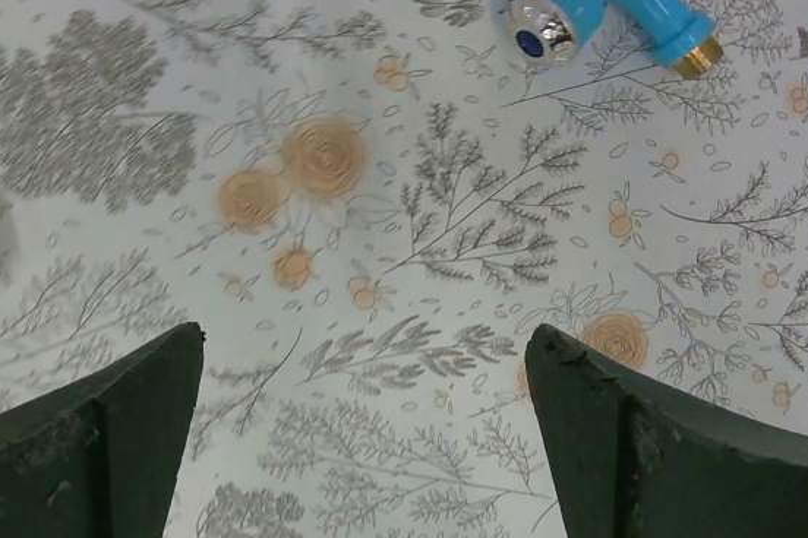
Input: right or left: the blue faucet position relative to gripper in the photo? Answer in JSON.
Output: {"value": "right"}
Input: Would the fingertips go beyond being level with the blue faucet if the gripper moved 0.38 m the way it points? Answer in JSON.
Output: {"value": true}
